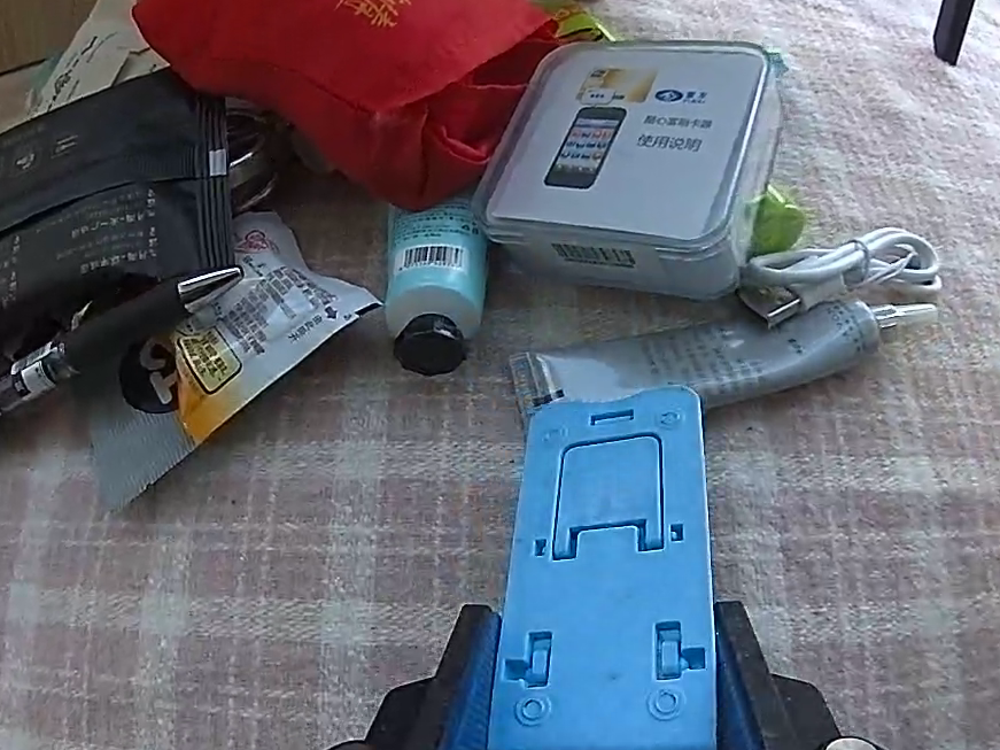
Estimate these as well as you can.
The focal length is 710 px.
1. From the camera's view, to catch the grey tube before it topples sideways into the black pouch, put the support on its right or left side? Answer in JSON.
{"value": "left"}
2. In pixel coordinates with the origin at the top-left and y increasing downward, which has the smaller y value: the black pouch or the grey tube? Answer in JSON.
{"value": "the black pouch"}
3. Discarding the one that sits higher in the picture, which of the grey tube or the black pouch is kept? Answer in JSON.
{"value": "the grey tube"}
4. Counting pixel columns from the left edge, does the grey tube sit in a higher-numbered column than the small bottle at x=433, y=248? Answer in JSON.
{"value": "yes"}
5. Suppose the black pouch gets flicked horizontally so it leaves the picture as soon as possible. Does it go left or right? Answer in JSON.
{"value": "left"}
